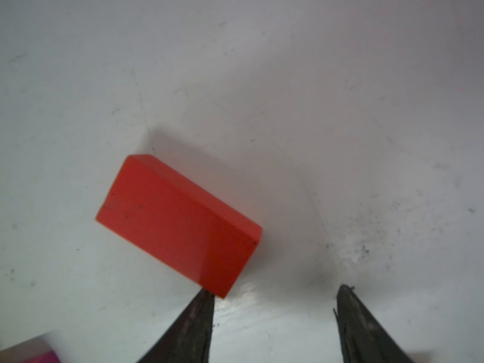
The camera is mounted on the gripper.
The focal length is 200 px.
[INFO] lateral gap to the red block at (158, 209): 47 mm left
